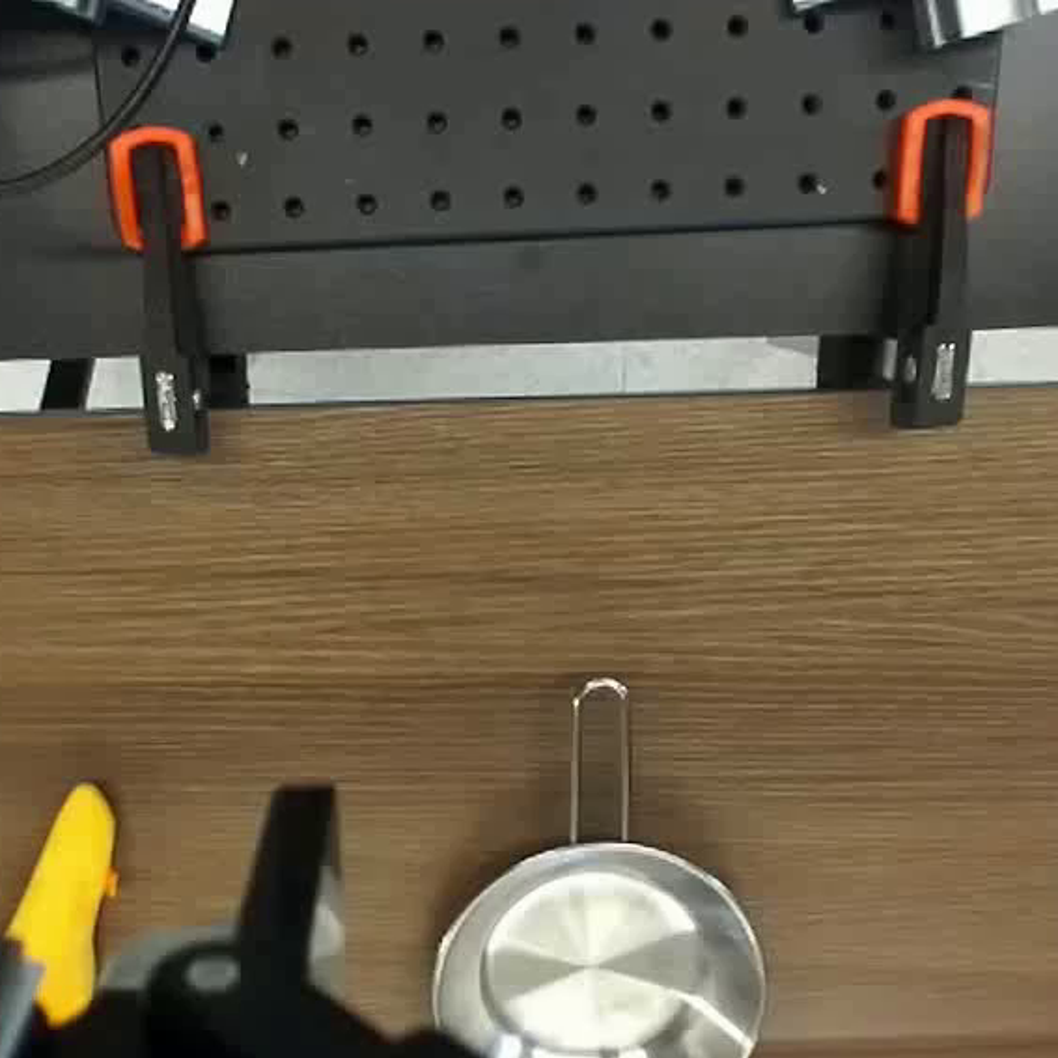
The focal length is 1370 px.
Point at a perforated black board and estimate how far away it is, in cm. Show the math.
Position in the image: (400, 118)
Edges: (188, 129), (985, 94)
Size in pixels = sqrt((985 - 188)^2 + (129 - 94)^2) = 798 px
Real size ≈ 26.9 cm
Depth = focal length * real size / size in pixels = 1370 * 26.9 / 798 = 46.2 cm
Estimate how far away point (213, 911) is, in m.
0.57
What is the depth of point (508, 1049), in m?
0.58
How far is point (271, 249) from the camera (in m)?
0.48
